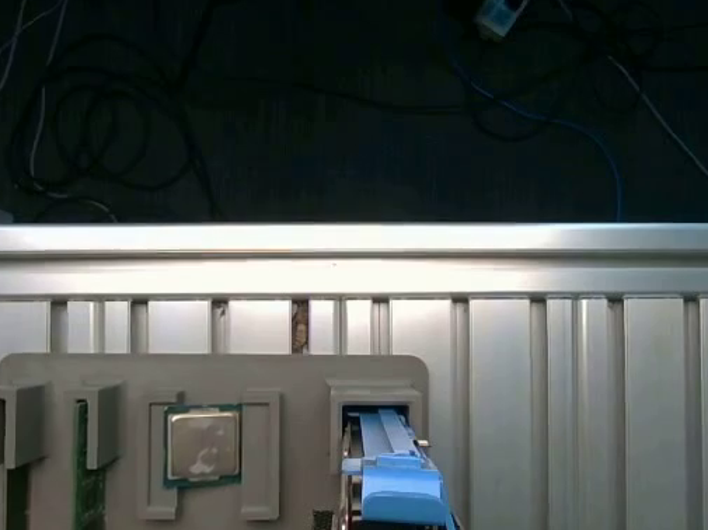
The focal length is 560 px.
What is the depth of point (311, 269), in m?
0.278
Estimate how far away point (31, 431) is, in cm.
25.1
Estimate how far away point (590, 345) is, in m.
0.280
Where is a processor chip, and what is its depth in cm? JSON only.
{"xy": [201, 432], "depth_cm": 25.6}
